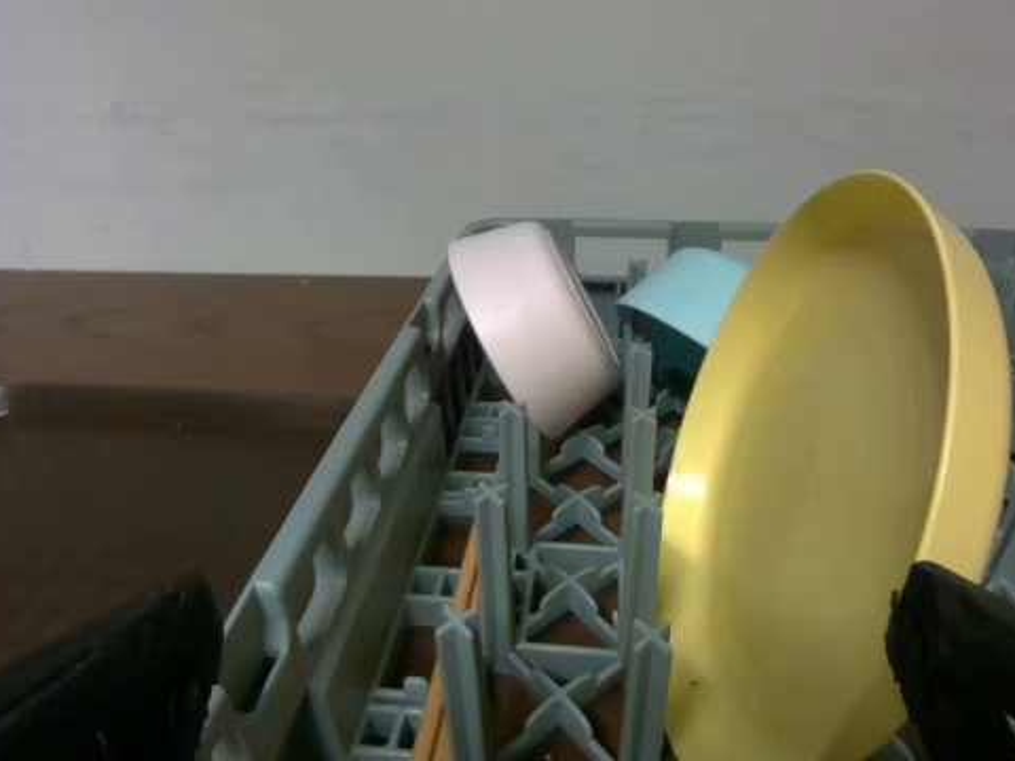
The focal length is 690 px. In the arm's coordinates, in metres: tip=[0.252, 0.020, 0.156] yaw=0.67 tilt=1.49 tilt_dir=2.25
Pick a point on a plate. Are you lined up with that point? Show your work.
Plate: at (827, 487)
Where the gripper would land, going straight down: below the image
Error right in the image: about 0.089 m
Error up in the image: about 0.112 m
Image right, in the arm's axes = (cos(yaw), sin(yaw)) = (cos(0.67), sin(0.67)) = (0.784, 0.621)
Image up, in the arm's axes = (-sin(yaw), cos(yaw)) = (-0.621, 0.784)
Move = error right * image right + error up * image up = 0.089 * (0.784, 0.621) + 0.112 * (-0.621, 0.784) = (0.000, 0.143) m
New position = tip + move = (0.252, 0.020) + (0.000, 0.143) = (0.252, 0.163) m
Length of the move = sqrt(0.000^2 + 0.143^2) = 0.143 m
Lined up (within 0.02 m)? 0.143 >= 0.02, so no
